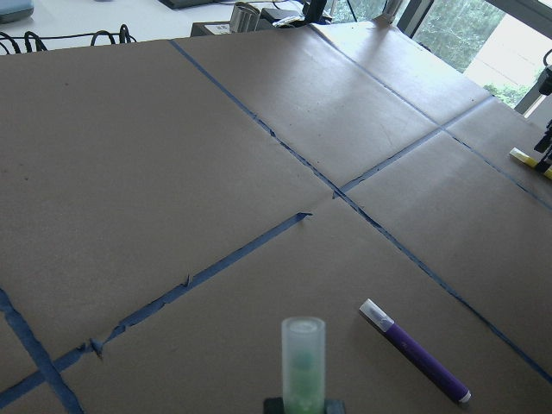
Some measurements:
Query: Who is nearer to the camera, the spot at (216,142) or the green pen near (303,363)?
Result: The green pen near (303,363)
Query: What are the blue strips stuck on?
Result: The blue strips are stuck on the brown table surface.
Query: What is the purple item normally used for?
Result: It is a marker, normally used for writing or drawing.
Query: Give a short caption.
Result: Purple marker on a taped brown tabletop
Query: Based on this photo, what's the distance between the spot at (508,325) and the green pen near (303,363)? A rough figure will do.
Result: 0.44 m
